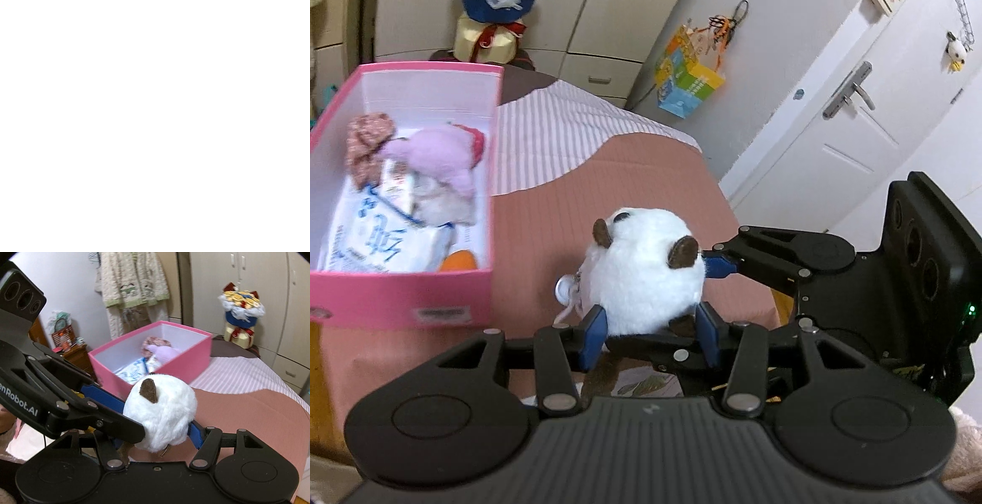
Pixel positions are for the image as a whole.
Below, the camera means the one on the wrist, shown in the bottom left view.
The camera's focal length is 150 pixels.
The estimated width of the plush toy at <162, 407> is 5.9 centimeters.
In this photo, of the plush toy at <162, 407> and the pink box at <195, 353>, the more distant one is the pink box.
